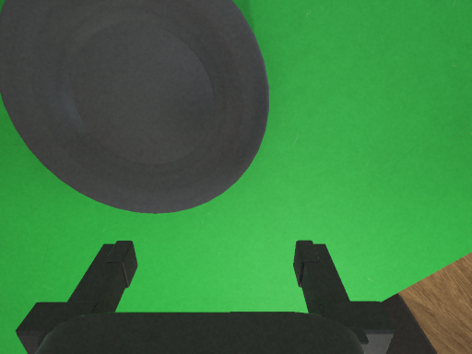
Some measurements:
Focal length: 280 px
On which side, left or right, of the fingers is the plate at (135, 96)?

Left

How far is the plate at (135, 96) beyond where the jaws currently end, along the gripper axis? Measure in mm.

Approx. 94 millimetres

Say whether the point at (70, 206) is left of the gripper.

Yes

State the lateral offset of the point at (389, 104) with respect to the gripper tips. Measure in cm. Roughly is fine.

Right by 13 centimetres

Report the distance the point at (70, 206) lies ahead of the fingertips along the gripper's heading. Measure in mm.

Approx. 101 millimetres

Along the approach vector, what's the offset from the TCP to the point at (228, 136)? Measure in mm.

Approx. 90 millimetres

